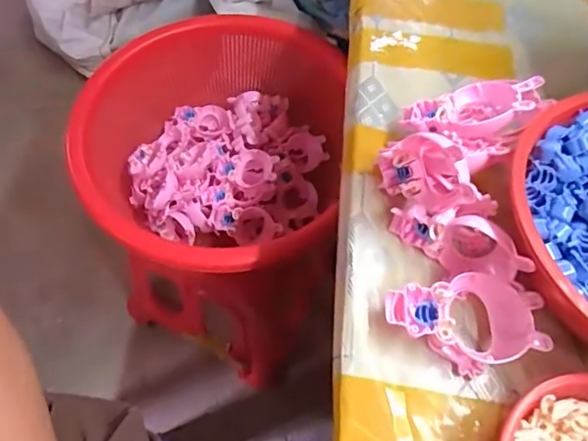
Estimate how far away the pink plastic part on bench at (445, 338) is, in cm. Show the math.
Opposite edges: (384, 307), (541, 307)
Real size ≈ 11.2 cm
Size in pixels = 541 - 384 = 157 px
Focal length ≈ 490 px
Distance from the camera = focal length * real size / size in pixels = 490 * 11.2 / 157 = 35.0 cm
